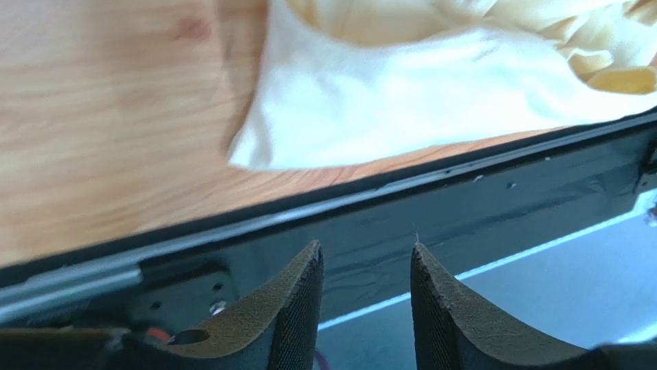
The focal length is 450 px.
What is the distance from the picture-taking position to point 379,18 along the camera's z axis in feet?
0.802

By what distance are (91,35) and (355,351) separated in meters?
0.360

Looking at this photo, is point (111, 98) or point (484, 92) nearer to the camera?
point (111, 98)

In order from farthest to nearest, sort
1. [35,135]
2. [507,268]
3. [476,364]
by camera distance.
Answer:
1. [507,268]
2. [35,135]
3. [476,364]

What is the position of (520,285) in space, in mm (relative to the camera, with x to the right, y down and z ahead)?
(221, 115, 488)

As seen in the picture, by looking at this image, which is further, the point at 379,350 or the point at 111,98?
the point at 379,350

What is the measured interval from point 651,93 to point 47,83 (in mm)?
359

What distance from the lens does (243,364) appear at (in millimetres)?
59

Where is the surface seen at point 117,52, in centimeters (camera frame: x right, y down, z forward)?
(-9.6, -6.1, 21.4)

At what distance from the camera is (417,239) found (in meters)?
0.371

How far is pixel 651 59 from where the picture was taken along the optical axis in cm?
32.6

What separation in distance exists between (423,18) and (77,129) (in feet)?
0.626

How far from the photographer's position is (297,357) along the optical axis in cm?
9.8

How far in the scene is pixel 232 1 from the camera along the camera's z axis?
216mm

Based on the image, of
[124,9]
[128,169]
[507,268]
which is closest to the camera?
[124,9]

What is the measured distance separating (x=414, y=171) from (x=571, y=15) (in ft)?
0.481

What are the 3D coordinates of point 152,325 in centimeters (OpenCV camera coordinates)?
(-12.0, 9.7, 31.2)

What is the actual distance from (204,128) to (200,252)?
91mm

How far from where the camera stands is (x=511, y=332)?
7.6cm

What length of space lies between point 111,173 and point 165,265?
0.075 m

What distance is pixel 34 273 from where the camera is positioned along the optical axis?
271 mm

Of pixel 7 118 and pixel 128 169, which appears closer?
pixel 7 118

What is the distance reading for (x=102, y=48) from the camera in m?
0.210
